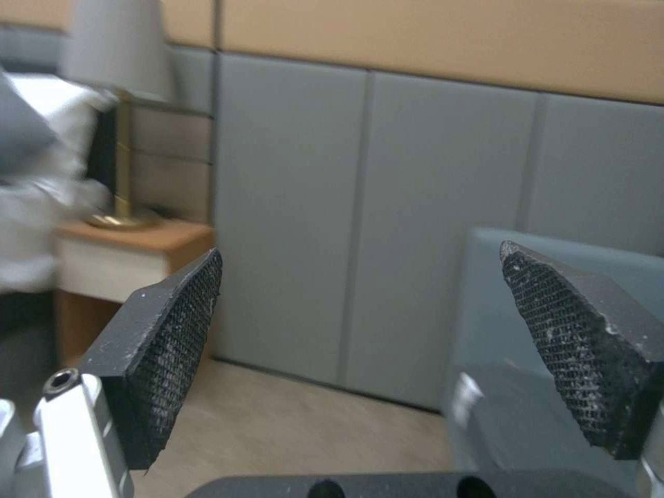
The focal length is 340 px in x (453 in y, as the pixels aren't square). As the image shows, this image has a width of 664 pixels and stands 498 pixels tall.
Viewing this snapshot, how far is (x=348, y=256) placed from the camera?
1.19 meters

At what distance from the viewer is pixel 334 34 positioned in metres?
1.01

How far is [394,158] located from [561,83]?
487mm

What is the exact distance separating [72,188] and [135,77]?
1.176 feet

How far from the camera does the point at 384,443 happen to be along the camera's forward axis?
117.0 centimetres

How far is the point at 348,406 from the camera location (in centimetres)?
130.9

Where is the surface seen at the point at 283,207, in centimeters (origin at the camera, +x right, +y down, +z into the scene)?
(-16.8, -10.7, 117.8)

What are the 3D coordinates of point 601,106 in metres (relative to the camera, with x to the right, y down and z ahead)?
(0.764, -0.301, 0.953)

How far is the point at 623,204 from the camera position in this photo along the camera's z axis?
100.3 cm

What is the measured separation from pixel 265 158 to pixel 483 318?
0.79m

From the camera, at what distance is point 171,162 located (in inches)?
47.61

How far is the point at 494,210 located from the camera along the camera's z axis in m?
1.07

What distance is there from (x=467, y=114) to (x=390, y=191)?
11.31 inches

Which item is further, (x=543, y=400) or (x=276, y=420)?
(x=276, y=420)

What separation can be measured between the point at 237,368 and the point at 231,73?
2.797 feet

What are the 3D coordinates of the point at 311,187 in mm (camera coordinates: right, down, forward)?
(-70, -153, 1146)

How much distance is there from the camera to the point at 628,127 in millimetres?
954

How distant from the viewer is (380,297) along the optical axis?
1.21m

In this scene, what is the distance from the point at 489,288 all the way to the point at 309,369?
69.8cm
